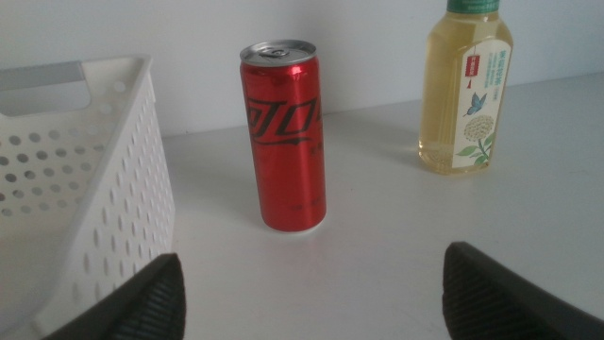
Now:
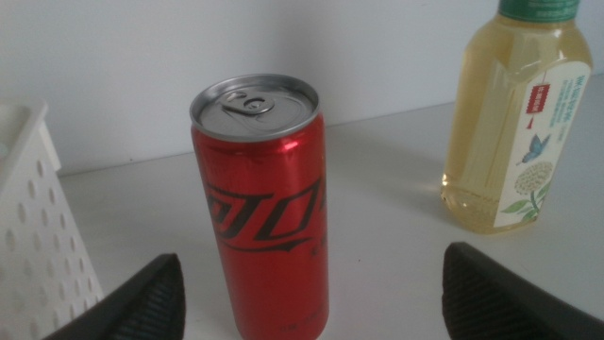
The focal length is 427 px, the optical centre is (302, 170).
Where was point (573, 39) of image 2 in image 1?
[496, 24]
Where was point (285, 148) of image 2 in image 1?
[293, 72]
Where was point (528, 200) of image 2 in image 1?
[476, 146]
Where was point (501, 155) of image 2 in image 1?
[452, 109]
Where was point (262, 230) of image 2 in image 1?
[280, 128]
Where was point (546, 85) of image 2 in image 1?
[477, 56]
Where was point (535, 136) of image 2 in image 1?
[474, 94]
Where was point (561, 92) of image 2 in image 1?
[489, 61]
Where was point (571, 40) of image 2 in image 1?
[494, 24]
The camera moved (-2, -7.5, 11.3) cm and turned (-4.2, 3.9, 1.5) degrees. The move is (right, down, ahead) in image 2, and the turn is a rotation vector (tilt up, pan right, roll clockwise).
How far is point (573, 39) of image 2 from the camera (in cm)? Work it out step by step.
Match in image 1: (496, 24)
Lens distortion: small
Without the rotation = (496, 24) rotated by (4.2, -3.9, -1.5) degrees = (463, -12)
Parallax in x = 463 − 573 = -110 px
Pixels from centre = 463 − 302 = 161 px
Depth = (focal length × move right − pixels from centre × move ahead) / parallax = (427 × (-2) − 161 × 11.3) / (-110) = (-854 − 1819.3) / (-110) = -2673.3 / (-110) = 24.3 cm
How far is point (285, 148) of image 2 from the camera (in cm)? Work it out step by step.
Match in image 1: (293, 72)
Lens distortion: small
Without the rotation = (293, 72) rotated by (4.2, -3.9, -1.5) degrees = (260, 39)
Parallax in y = 39 − 148 = -109 px
Pixels from centre = 39 − 170 = -131 px
Depth = (focal length × move down − pixels from centre × move ahead) / parallax = (427 × (-7.5) − (-131) × 11.3) / (-109) = (-3202.5 − (-1480.3)) / (-109) = -1722.2 / (-109) = 15.8 cm
